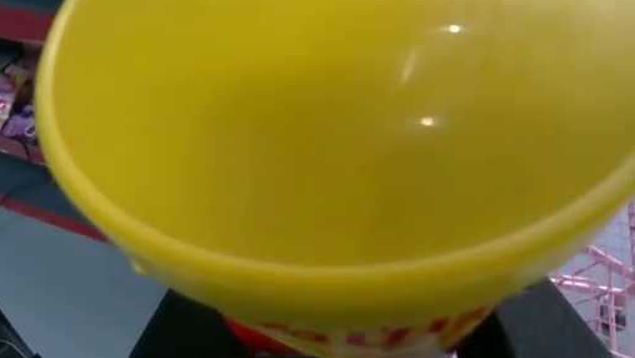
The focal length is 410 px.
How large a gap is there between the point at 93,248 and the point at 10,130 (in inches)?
20.02

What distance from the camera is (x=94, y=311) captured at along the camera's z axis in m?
1.258

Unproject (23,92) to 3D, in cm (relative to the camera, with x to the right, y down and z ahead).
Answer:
(-74.6, -22.0, 102.4)

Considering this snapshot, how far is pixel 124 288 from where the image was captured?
128.3 centimetres

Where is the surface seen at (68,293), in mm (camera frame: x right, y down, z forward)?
(-798, 366, 1294)

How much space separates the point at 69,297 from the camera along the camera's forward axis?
1.289 metres

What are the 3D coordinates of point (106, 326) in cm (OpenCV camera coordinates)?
(-64.1, 44.7, 123.2)

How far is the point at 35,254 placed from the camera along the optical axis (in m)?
1.367

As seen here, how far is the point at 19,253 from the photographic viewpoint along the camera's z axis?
1.378 metres

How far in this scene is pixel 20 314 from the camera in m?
1.279

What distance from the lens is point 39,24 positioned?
514 mm

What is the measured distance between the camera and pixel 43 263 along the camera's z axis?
4.430 feet

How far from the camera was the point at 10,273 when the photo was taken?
134.8cm
